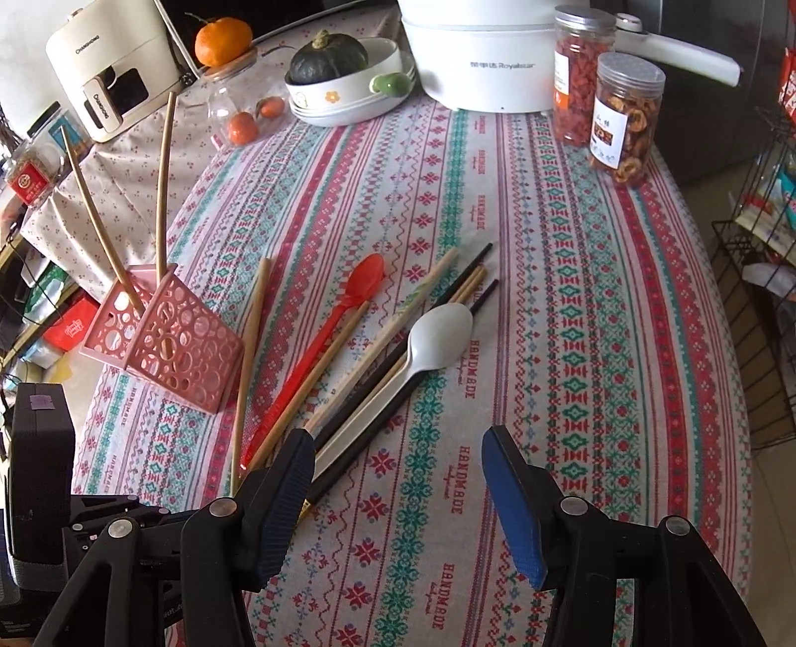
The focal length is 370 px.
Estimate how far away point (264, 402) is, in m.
0.255
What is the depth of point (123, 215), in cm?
58.3
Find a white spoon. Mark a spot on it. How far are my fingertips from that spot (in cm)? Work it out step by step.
Where the fingertips would meet: pixel (402, 435), depth ~ 12.9 cm
White spoon: pixel (441, 333), depth ~ 23.2 cm
Ahead = object depth - fingertip depth = 23.2 - 12.9 = 10.3 cm
Right of the fingertips ~ 2.6 cm
Down from the fingertips ~ -3.7 cm
Distance = sqrt(ahead**2 + right**2 + down**2) = sqrt(10.3**2 + 2.6**2 + (-3.7)**2) = 11.2 cm
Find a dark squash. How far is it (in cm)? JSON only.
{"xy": [330, 57], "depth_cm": 34.3}
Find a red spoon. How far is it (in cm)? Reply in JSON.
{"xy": [366, 277], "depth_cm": 28.2}
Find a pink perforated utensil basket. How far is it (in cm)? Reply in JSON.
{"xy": [178, 347], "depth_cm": 21.8}
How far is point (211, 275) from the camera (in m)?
0.337
